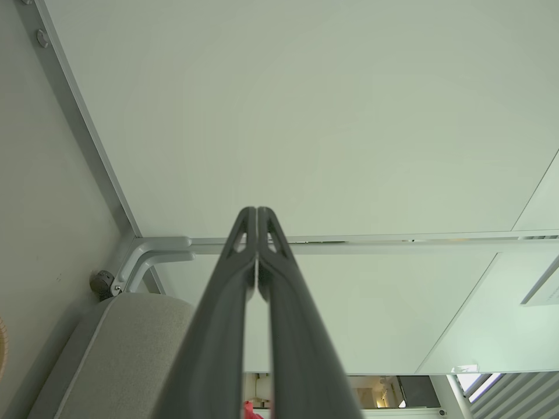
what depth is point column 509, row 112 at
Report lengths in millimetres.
623
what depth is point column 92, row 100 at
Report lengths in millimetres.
570
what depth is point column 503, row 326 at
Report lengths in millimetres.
1155
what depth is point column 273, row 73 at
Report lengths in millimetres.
561
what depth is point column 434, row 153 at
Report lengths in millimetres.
688
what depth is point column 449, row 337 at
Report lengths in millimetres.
1199
